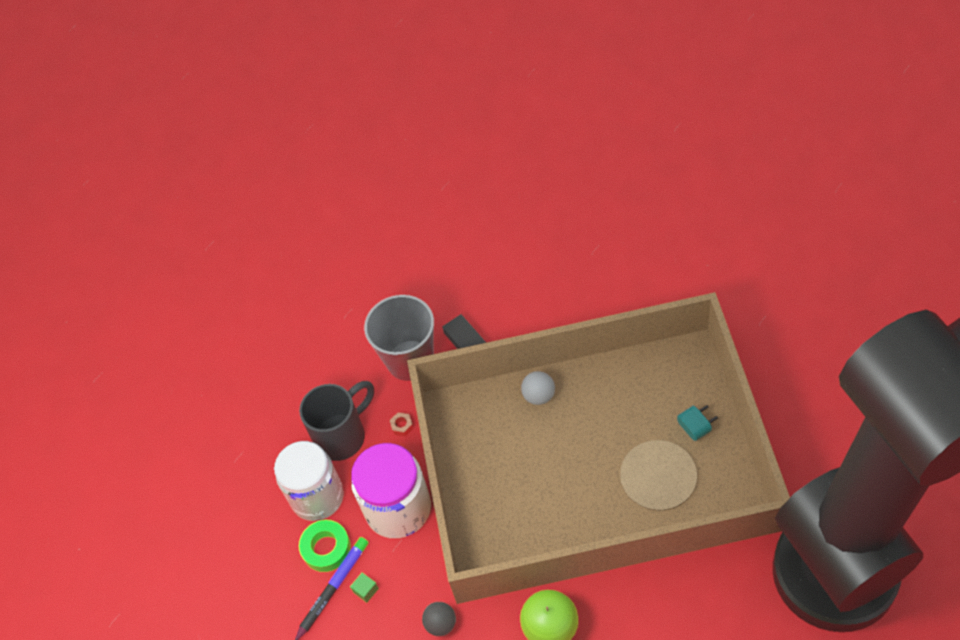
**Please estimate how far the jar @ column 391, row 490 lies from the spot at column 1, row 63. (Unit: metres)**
1.1

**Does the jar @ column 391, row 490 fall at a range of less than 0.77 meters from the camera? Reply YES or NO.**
NO

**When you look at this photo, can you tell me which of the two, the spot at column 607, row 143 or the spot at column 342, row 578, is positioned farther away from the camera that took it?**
spot at column 607, row 143

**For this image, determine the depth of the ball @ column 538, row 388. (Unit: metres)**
1.5

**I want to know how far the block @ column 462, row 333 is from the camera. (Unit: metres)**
1.6

